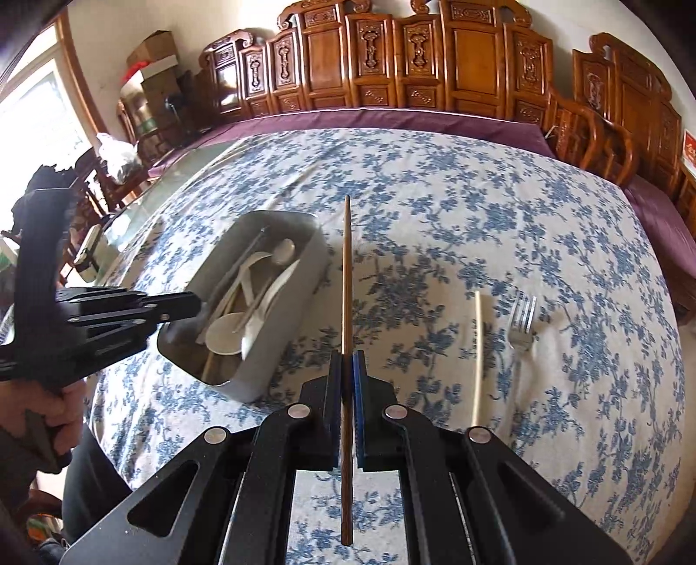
**Question:** From this vantage point, how far off is the spot at pixel [182, 300]?
**Answer:** 18.4cm

**Question:** What distance is the spot at pixel [175, 229] from the camera at?
**Answer:** 44.5cm

**Question:** What is the depth value of the flowered tablecloth near [457, 209]?
**Answer:** 33.8cm

**Question:** What distance separates the pale chopstick near [479, 357] from the camera?
**Answer:** 21.6cm

**Question:** depth from camera for the metal fork near [520, 321]
**Answer:** 22.9cm

**Question:** What's the front-to-back distance from the spot at pixel [232, 290] to the spot at pixel [158, 111], relative to the camera?
**Answer:** 84.7cm

**Question:** Please give distance of the metal fork near [520, 321] from the flowered tablecloth near [457, 209].
**Answer:** 18.3cm

**Question:** Give me the depth of the spot at pixel [456, 117].
**Answer:** 82.4cm

